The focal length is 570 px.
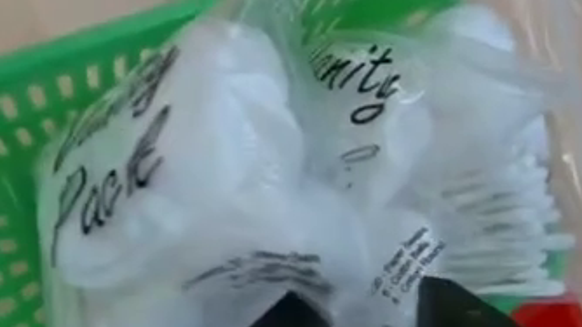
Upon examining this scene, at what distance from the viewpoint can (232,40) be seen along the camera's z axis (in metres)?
0.117

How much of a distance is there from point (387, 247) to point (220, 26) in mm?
59

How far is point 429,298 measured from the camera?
92 mm

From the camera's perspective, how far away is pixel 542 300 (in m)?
0.155

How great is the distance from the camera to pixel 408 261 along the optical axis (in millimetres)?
126

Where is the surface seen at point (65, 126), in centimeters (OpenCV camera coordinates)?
(-5.8, -0.9, 14.9)

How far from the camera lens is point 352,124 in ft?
0.439

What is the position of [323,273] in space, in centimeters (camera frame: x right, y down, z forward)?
(0.6, 2.1, 10.8)

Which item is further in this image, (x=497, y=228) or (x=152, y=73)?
(x=497, y=228)

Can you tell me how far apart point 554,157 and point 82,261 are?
121 millimetres

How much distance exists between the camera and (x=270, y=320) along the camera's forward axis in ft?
0.266

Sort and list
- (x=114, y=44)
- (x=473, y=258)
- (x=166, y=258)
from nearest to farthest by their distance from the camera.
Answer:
(x=166, y=258) → (x=114, y=44) → (x=473, y=258)

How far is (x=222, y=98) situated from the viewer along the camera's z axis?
11.1 centimetres

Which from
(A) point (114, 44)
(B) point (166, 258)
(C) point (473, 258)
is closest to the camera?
(B) point (166, 258)

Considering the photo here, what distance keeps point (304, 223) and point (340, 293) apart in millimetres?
17

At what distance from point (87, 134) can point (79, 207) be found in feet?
0.057

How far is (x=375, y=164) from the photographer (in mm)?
130

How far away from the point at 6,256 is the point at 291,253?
3.26 inches

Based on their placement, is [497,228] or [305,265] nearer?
[305,265]

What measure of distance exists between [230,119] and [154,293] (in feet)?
0.116

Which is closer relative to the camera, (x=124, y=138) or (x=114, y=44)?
(x=124, y=138)

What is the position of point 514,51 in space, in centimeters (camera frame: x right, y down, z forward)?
(6.2, -3.1, 15.5)

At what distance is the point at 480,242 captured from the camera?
0.511 feet
